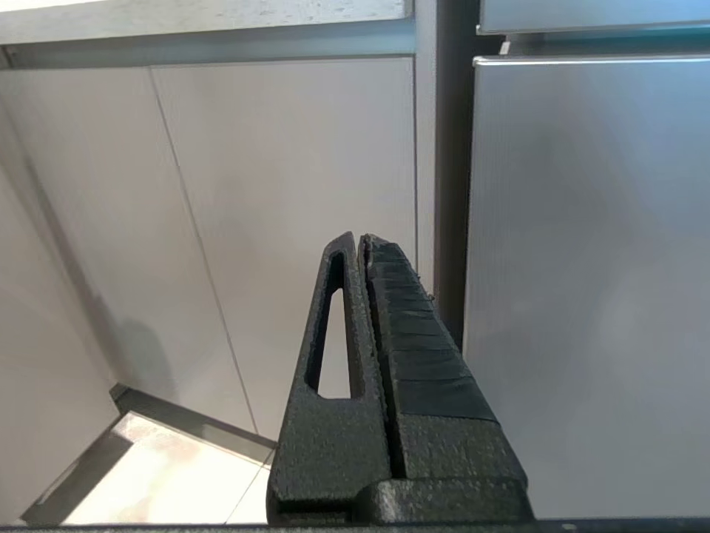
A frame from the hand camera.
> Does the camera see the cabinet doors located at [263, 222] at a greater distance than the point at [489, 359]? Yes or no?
yes
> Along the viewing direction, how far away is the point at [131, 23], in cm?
46.2 cm
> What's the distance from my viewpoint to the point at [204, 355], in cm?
79.7 cm
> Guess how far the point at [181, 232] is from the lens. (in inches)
25.4 in
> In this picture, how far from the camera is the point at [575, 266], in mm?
364 mm
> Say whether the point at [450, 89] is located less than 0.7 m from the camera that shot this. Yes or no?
yes
